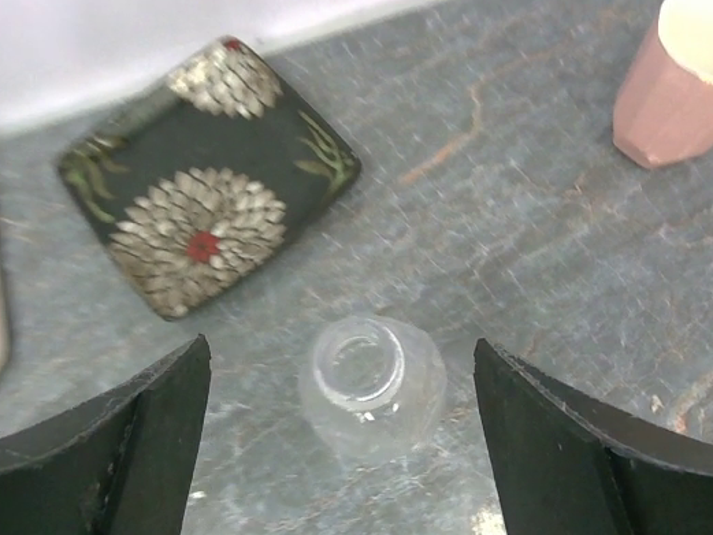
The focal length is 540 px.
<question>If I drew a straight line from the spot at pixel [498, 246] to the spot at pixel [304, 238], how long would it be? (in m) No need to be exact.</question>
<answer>~0.15 meters</answer>
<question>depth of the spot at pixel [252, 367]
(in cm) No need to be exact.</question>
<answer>~39 centimeters</answer>
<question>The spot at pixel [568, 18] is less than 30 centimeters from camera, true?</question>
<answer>no</answer>
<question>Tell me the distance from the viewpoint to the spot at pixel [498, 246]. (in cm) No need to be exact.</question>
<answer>~40 centimeters</answer>
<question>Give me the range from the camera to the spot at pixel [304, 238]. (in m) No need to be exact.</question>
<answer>~0.42 meters</answer>
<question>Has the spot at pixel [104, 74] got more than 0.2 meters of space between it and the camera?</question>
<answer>yes</answer>
